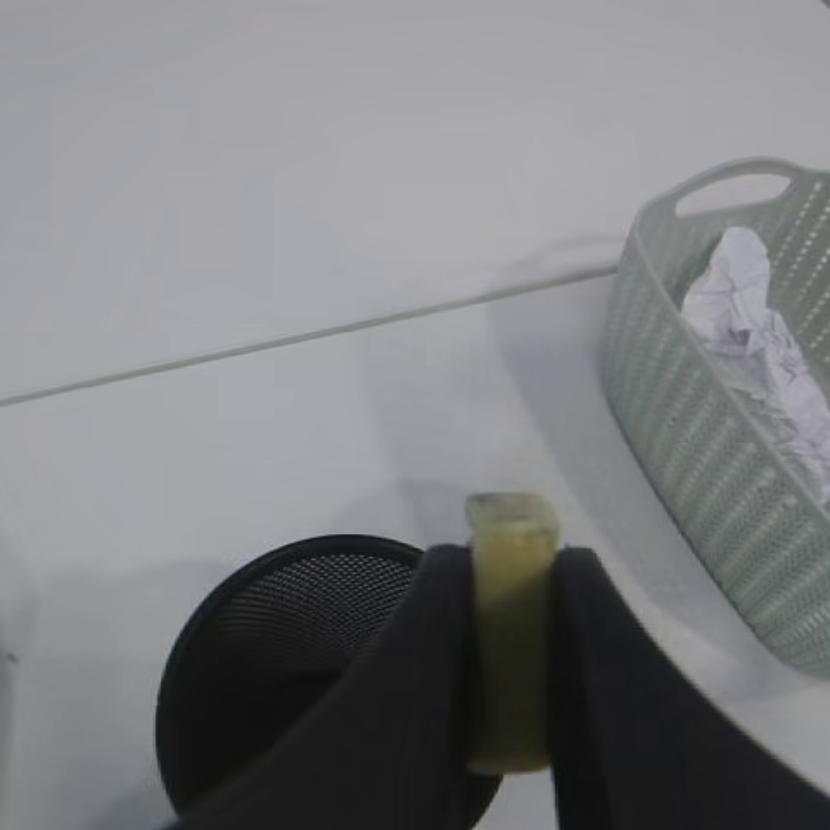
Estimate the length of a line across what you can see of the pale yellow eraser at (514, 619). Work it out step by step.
True span ≈ 3.6 cm
Endpoints: (514, 493), (516, 773)
Span in pixels = √((516 − 514)² + (773 − 493)²) = 280 px
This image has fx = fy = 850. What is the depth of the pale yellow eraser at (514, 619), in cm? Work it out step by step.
Depth = focal length × true span / span in pixels = 850 × 3.6 / 280 = 10.9 cm
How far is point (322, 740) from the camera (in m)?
0.074
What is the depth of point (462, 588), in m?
0.104
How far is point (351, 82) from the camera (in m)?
0.523
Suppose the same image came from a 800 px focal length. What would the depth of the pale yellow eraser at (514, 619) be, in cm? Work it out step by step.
Depth = focal length × true span / span in pixels = 800 × 3.6 / 280 = 10.3 cm
